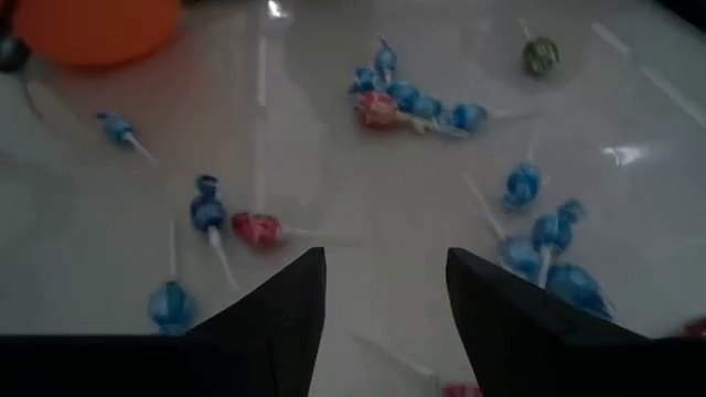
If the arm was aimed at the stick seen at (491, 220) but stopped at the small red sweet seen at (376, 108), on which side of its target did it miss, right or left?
Left.
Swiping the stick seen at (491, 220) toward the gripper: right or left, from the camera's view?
Left.
